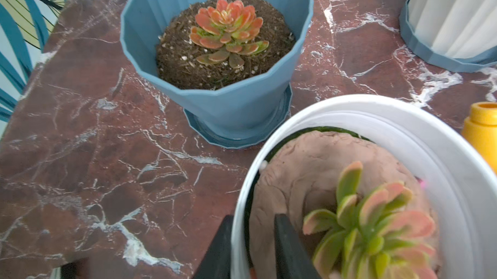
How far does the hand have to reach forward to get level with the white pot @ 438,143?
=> 1.3 centimetres
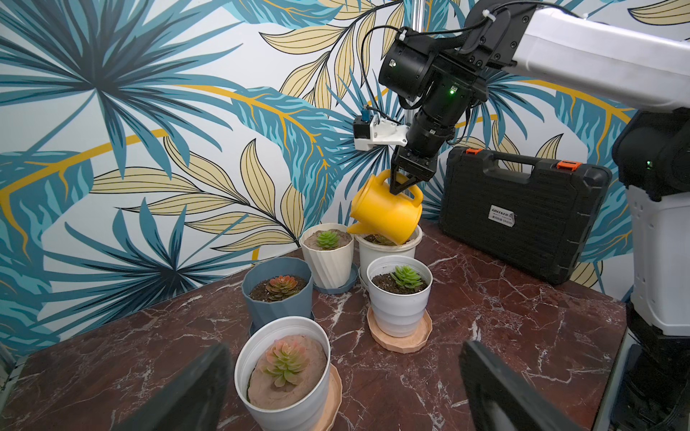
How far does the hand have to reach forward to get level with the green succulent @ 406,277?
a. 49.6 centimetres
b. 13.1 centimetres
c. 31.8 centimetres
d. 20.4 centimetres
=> c
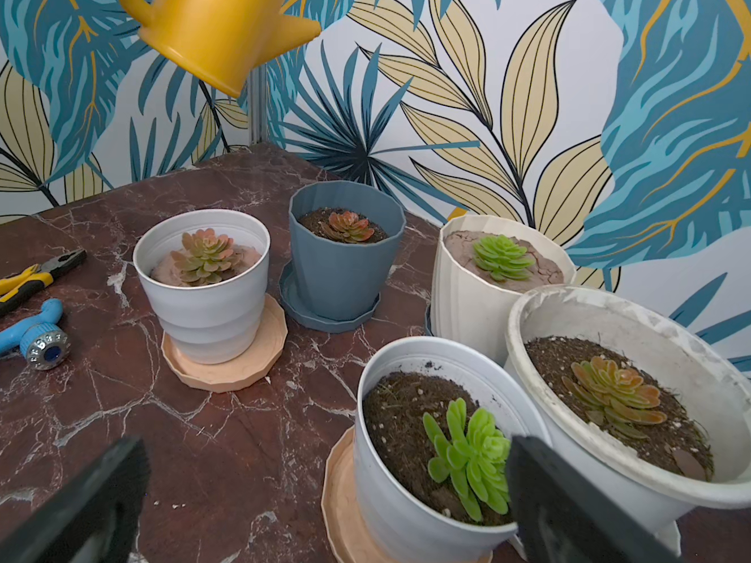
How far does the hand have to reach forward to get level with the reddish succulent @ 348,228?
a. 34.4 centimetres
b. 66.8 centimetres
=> a
